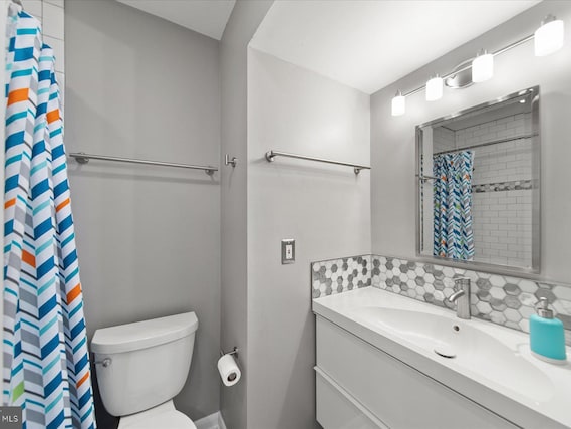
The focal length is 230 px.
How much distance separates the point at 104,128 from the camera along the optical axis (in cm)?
116

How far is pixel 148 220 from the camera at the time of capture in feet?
4.14

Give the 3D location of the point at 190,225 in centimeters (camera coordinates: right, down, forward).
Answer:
(-58, 7, 139)

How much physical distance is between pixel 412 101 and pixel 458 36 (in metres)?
0.32

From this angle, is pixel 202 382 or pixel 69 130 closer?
pixel 69 130

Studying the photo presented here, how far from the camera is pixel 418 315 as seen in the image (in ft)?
3.88

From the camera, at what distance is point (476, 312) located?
3.64 feet

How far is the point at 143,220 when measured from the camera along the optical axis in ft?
4.10

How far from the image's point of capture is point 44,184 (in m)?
0.61

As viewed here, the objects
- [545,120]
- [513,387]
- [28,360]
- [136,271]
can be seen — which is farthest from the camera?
[136,271]

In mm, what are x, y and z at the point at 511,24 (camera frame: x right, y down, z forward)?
(942, -795, 1034)

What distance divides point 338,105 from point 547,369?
55.4 inches

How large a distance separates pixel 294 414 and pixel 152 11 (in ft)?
7.55

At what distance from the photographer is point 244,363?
110 cm

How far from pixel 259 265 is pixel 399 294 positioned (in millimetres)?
883

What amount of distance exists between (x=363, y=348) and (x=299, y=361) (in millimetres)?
409

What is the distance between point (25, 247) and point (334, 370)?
1.27 meters

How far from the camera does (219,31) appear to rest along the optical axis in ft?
4.67

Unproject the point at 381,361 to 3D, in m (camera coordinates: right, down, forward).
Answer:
(0.37, 0.57, 0.93)

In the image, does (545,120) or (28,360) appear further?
(545,120)

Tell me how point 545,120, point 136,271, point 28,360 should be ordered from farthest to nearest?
point 136,271
point 545,120
point 28,360

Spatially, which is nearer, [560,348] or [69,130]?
[560,348]

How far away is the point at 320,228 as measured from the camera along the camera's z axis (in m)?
1.34
